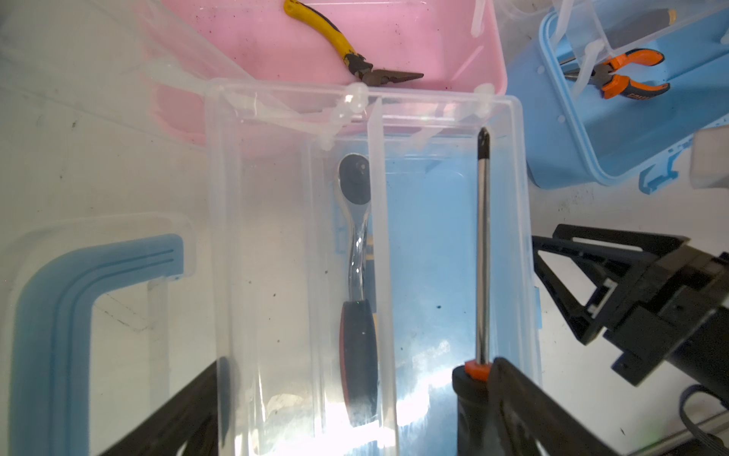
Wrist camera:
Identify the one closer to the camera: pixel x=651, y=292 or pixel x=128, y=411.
Pixel x=651, y=292.
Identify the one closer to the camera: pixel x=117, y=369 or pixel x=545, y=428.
Pixel x=545, y=428.
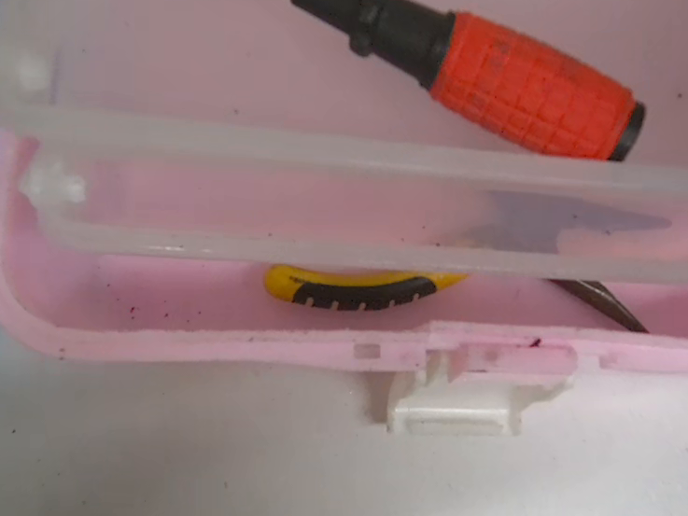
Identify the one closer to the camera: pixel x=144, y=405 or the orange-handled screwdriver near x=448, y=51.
The orange-handled screwdriver near x=448, y=51.
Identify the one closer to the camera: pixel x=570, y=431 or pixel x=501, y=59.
Pixel x=501, y=59.
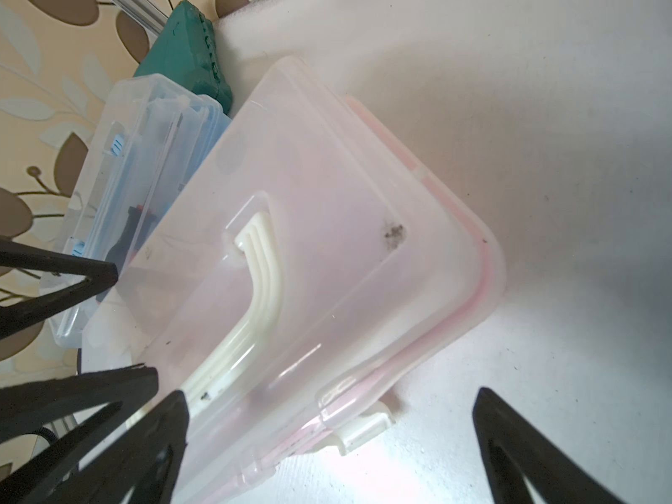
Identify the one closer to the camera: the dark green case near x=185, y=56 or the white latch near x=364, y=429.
The white latch.
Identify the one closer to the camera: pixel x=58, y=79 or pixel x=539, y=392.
Pixel x=539, y=392.
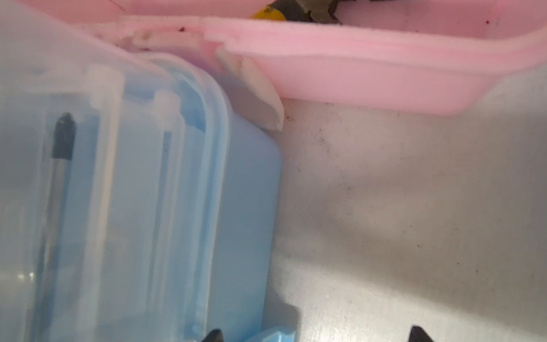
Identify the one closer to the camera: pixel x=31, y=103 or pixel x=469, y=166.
Pixel x=31, y=103.
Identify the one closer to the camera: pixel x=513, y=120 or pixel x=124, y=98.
Pixel x=124, y=98.
